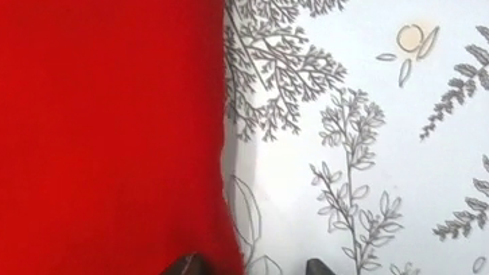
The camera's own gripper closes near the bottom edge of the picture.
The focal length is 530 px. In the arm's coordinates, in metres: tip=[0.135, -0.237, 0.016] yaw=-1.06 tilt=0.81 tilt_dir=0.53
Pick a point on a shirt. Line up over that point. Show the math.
Shirt: at (24, 93)
Spot straight below the gripper: (250, 264)
Offset right in the image ≈ -0.061 m
Offset up in the image ≈ 0.048 m
Image right, in the arm's axes = (cos(yaw), sin(yaw)) = (cos(-1.06), sin(-1.06)) = (0.489, -0.872)
Image up, in the arm's axes = (-sin(yaw), cos(yaw)) = (0.872, 0.489)
Move = offset right * image right + offset up * image up = -0.061 * (0.489, -0.872) + 0.048 * (0.872, 0.489) = (0.012, 0.077) m
Goal = tip + move = (0.135, -0.237) + (0.012, 0.077) = (0.147, -0.160) m
Length of the move = sqrt(0.012^2 + 0.077^2) = 0.078 m
Lined up to begin with (within 0.02 m)? 0.078 >= 0.02, so no
